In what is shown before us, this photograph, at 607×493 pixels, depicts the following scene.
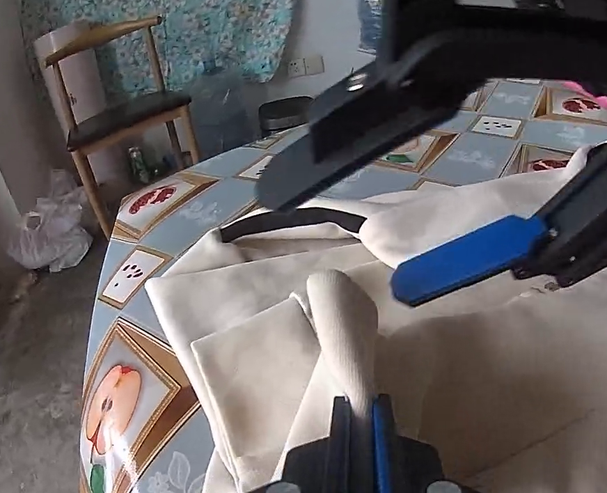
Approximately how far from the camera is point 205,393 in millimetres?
211

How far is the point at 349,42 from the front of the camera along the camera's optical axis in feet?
6.089

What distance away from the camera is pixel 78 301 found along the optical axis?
117.6 centimetres

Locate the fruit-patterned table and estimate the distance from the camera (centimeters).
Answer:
[131,285], 35.6 centimeters

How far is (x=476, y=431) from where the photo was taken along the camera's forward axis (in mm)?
163

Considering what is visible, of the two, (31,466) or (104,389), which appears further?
(31,466)

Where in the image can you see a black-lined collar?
(298, 220)

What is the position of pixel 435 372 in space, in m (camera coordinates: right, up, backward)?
(0.063, -0.060, -0.192)

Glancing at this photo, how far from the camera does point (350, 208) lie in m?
0.303

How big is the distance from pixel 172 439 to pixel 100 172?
1.651 metres

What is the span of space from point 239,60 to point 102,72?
0.615 meters

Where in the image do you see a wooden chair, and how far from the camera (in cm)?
[111,118], 127.1 cm

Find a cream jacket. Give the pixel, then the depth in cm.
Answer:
(563, 396), 16.6 cm

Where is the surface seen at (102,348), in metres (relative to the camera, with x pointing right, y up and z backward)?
(-0.163, -0.075, -0.309)

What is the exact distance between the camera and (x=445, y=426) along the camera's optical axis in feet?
0.545

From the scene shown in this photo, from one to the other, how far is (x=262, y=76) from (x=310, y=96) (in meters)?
0.259

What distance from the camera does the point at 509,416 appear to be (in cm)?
16.5

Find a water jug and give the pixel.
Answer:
[222, 111]

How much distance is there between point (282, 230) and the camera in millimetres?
324

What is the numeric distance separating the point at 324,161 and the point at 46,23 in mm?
2019

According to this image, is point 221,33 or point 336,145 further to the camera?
point 221,33

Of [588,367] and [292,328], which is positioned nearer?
[588,367]
